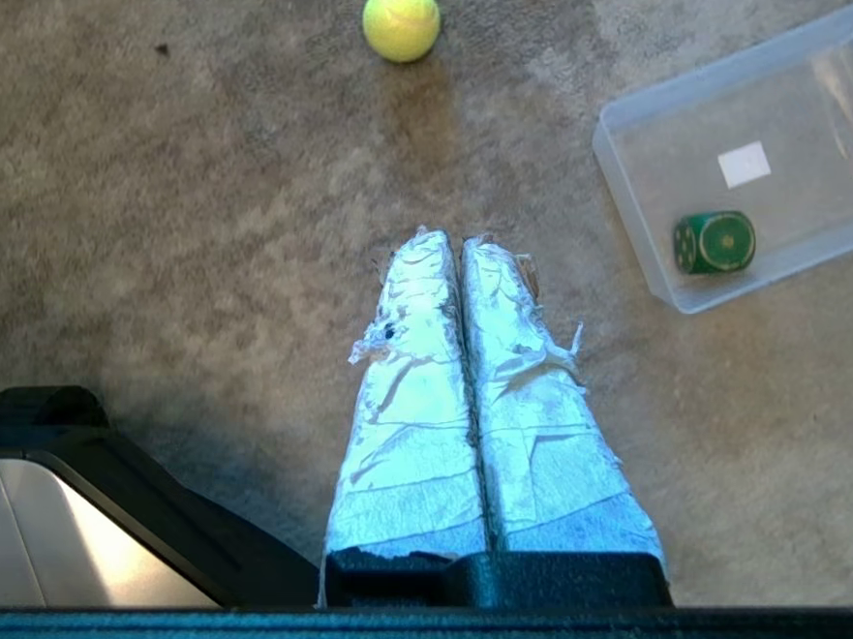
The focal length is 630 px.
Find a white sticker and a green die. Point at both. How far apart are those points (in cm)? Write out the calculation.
White sticker: at (742, 163), depth ≈ 55.1 cm
Green die: at (715, 238), depth ≈ 50.4 cm
Difference in the image plane ≈ 8.6 cm
Depth difference = 55.1 - 50.4 = 4.7 cm
Straight-line distance = √(difference in the image plane² + depth difference²) = √(8.6² + 4.7²) = 9.8 cm
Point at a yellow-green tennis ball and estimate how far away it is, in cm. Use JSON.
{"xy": [402, 8], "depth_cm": 50.6}
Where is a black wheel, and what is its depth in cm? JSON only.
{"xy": [62, 405], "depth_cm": 51.4}
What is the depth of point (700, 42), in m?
0.55
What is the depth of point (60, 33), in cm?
58.0
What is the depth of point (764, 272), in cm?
50.2
